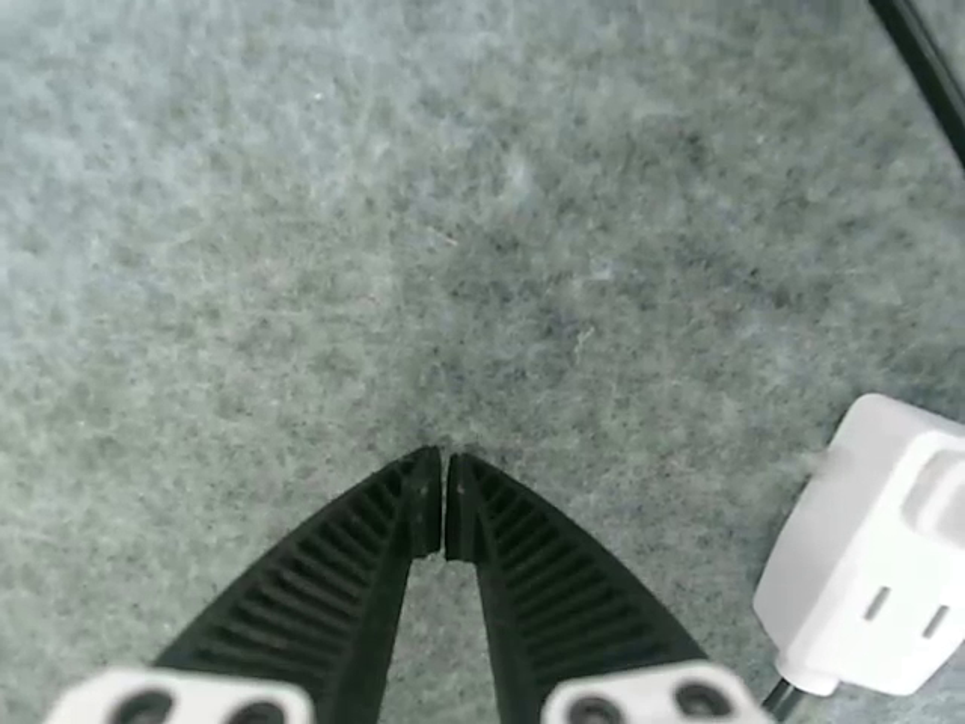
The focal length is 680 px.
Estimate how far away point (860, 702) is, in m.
0.15
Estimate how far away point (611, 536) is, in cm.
13.3
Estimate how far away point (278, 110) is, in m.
0.11
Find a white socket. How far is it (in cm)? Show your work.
Pixel: (869, 549)
Endpoints: (858, 398), (858, 685)
Apparent span = 685 - 398 = 287 px
True span ~ 5.1 cm
Depth = focal length * true span / apparent span = 680 * 5.1 / 287 = 12.1 cm
